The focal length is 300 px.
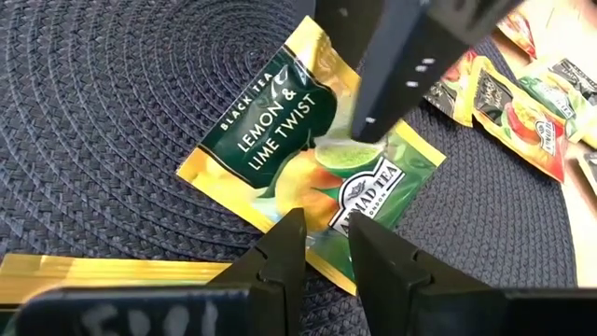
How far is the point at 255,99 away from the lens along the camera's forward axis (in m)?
0.098

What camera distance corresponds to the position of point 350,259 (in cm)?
10.5

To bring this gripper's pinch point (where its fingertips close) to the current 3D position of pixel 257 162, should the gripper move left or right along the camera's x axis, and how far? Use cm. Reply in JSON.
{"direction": "left", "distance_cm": 2.4}

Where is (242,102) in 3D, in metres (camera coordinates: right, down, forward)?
(-0.019, -0.022, 0.098)

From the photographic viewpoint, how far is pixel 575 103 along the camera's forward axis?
23.4 centimetres

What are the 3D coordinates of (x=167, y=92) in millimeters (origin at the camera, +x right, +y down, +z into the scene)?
(-49, -29, 110)

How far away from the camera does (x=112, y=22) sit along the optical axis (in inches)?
4.42

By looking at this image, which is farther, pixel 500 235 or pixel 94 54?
pixel 500 235

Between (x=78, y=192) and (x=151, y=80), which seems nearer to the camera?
(x=78, y=192)

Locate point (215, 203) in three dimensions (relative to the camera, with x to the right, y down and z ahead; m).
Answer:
(-0.028, 0.011, 0.099)

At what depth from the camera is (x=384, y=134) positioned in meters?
0.090

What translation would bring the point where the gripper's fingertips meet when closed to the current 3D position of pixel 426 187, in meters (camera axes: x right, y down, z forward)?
(0.050, -0.011, 0.035)

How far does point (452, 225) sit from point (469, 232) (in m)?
0.010

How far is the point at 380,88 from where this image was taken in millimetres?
77

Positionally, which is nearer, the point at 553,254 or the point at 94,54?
the point at 94,54

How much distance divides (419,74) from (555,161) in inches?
6.73

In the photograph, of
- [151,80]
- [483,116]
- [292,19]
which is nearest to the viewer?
[151,80]

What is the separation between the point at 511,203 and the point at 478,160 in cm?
2.9

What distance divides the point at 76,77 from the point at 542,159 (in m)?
0.241

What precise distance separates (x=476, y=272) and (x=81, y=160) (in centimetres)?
16.1

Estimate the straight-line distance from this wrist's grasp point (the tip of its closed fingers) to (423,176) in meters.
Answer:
0.039

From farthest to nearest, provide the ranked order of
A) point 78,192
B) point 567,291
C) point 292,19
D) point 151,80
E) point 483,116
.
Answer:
point 483,116 → point 292,19 → point 151,80 → point 78,192 → point 567,291

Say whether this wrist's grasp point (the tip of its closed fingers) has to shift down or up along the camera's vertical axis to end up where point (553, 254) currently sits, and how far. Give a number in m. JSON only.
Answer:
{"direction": "down", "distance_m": 0.026}

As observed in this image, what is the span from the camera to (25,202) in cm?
8.2

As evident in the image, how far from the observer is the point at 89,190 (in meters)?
0.088

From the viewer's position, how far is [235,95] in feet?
0.395

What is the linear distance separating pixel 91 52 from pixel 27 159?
0.043 metres
